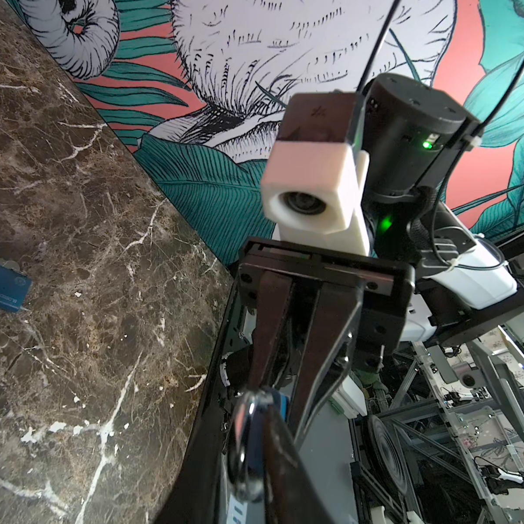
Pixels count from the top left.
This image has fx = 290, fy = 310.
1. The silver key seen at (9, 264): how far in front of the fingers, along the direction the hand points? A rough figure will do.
The silver key seen at (9, 264) is 0.22 m ahead.
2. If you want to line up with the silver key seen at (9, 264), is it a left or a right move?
Pretty sure it's left.
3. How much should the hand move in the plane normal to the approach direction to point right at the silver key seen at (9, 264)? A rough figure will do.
In gripper coordinates, pointing the fingers straight at the silver key seen at (9, 264) calls for a shift of 0.24 m to the left and 0.07 m down.
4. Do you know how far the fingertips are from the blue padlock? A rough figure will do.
My estimate: 0.30 m.
